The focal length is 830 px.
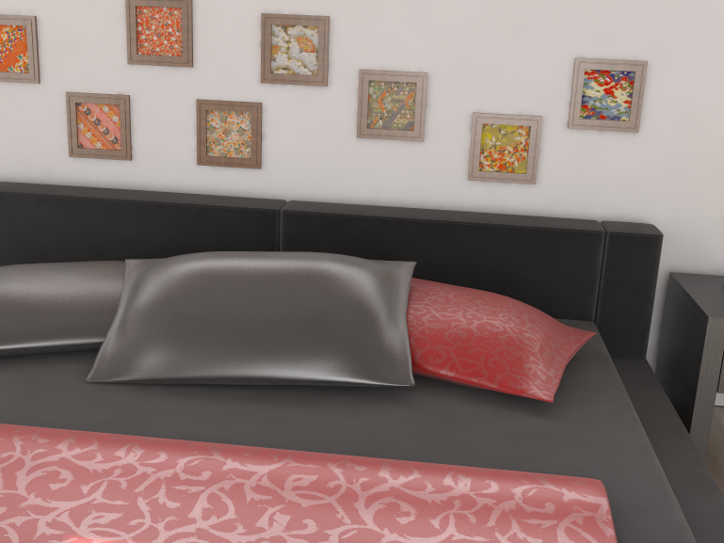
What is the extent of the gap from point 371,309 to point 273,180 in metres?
0.82

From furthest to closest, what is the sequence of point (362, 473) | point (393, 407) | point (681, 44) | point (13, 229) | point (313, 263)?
point (13, 229) > point (681, 44) > point (313, 263) > point (393, 407) > point (362, 473)

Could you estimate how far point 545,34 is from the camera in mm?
2353

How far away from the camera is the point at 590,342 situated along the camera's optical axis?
7.19ft

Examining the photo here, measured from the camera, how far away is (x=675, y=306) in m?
2.37

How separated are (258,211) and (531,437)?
109 cm

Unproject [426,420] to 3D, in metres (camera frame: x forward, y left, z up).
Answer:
(1.72, -0.13, -0.30)

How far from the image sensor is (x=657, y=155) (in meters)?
2.41

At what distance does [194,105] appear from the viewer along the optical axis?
8.28ft

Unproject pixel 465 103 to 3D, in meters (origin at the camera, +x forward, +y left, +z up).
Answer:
(2.43, -0.30, 0.49)

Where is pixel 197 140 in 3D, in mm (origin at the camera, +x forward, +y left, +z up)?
(2543, 503, 400)

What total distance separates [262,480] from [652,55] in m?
1.66

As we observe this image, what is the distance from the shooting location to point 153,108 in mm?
2541

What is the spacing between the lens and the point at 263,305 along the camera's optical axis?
1.86 m

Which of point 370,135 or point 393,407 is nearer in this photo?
point 393,407

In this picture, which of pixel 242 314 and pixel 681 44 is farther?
pixel 681 44

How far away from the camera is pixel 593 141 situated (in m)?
2.42

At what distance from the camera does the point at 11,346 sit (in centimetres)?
189

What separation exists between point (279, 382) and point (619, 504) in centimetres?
74

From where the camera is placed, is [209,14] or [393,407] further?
[209,14]

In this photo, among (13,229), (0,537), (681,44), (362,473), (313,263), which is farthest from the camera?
(13,229)

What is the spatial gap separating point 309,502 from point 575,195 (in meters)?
1.46

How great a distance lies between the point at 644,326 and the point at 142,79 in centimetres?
165
